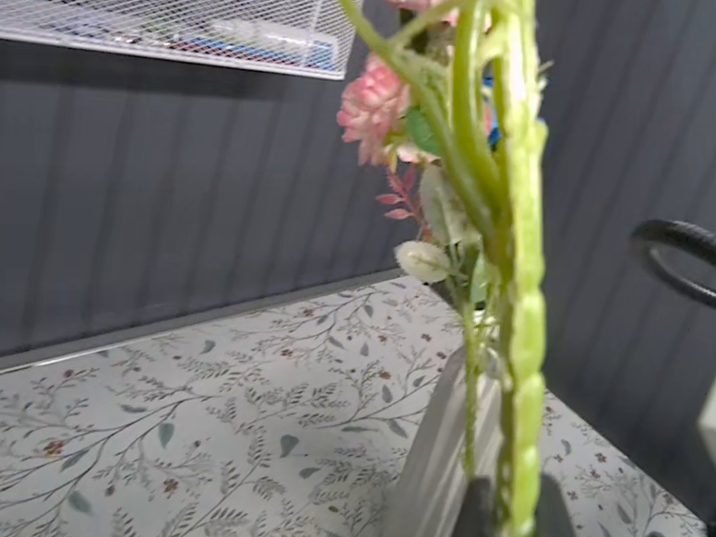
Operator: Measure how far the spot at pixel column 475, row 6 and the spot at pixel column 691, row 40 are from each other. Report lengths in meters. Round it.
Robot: Around 0.83m.
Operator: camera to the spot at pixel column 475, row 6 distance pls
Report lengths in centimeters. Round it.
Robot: I'd say 8cm.
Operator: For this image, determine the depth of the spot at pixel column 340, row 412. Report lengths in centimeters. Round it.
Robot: I'd say 79cm.
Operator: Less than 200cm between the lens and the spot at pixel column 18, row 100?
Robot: Yes.
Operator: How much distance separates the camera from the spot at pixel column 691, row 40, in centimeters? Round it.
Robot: Around 73cm.
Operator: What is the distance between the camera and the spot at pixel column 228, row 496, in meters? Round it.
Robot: About 0.67m from the camera.
